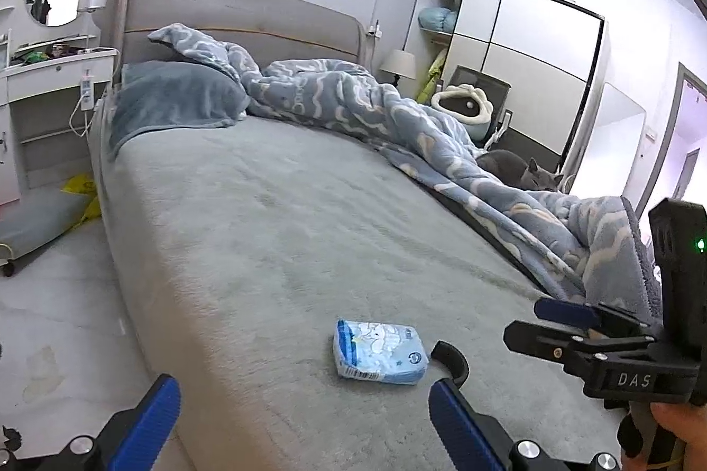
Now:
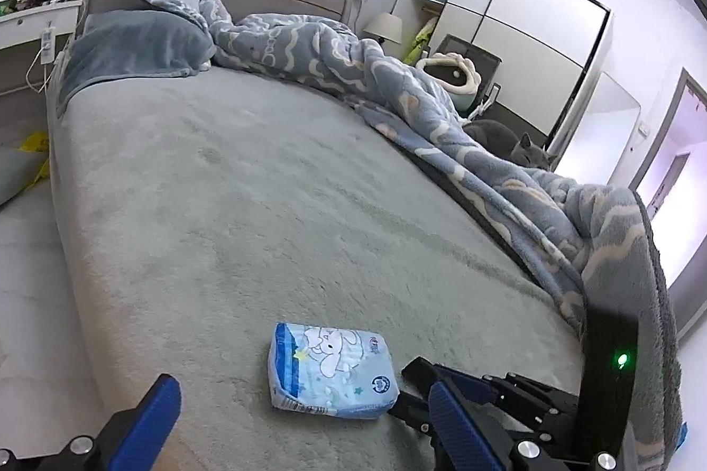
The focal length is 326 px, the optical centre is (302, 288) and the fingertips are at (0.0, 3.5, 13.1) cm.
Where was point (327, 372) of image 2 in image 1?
[376, 351]
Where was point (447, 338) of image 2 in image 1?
[466, 331]
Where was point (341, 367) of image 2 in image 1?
[386, 348]
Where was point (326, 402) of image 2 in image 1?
[377, 370]
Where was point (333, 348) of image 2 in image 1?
[379, 335]
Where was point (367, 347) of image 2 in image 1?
[403, 335]
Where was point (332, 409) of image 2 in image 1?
[381, 374]
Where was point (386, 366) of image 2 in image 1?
[418, 347]
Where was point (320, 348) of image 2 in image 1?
[370, 335]
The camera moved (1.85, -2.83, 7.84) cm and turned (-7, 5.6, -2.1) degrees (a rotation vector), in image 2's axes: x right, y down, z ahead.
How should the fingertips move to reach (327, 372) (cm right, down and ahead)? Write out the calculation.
Match in image 1: (376, 351)
Lens distortion: small
Without the rotation = (376, 351) rotated by (7, -5.6, 2.1) degrees = (341, 312)
Parallax in y = 312 - 372 = -60 px
Pixels from centre = 312 - 288 = 24 px
Depth = (focal length * move down - pixels from centre * move ahead) / parallax = (326 * (-2.83) - 24 * 7.84) / (-60) = (-922.58 - 188.16) / (-60) = -1110.74 / (-60) = 18.5 cm
Right of the camera: about 1.5 cm
Down from the camera: about 4.9 cm
Offset = (right, down, depth) - fingertips = (1.5, 4.9, 18.5) - (0.0, 3.5, 13.1) = (1.5, 1.4, 5.4) cm
Between the fingers? no
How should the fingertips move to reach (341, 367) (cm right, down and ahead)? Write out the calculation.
Match in image 1: (386, 348)
Lens distortion: small
Without the rotation = (386, 348) rotated by (7, -5.6, 2.1) degrees = (350, 309)
Parallax in y = 309 - 367 = -58 px
Pixels from centre = 309 - 288 = 21 px
Depth = (focal length * move down - pixels from centre * move ahead) / parallax = (326 * (-2.83) - 21 * 7.84) / (-58) = (-922.58 - 164.64) / (-58) = -1087.22 / (-58) = 18.7 cm
Right of the camera: about 2.4 cm
Down from the camera: about 4.7 cm
Offset = (right, down, depth) - fingertips = (2.4, 4.7, 18.7) - (0.0, 3.5, 13.1) = (2.4, 1.2, 5.6) cm
Between the fingers? no
